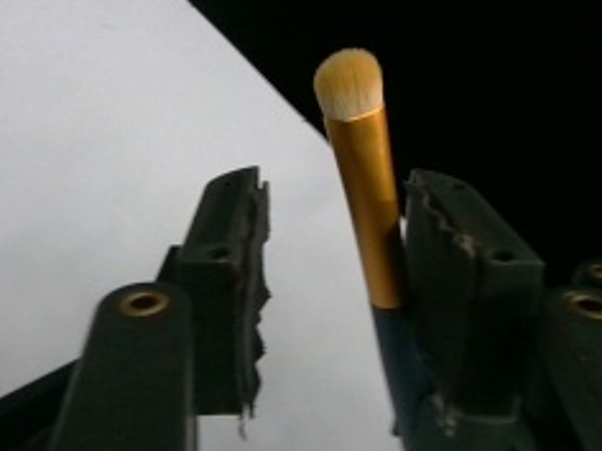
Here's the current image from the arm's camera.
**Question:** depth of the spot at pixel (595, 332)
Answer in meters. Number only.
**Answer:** 0.069

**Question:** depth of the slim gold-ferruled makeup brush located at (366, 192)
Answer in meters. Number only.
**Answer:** 0.087

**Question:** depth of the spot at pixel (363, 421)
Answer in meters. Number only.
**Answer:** 0.289

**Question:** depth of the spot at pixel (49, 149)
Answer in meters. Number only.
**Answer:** 0.260

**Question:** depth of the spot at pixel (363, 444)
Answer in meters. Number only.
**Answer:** 0.280

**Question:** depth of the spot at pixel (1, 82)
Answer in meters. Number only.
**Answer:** 0.263

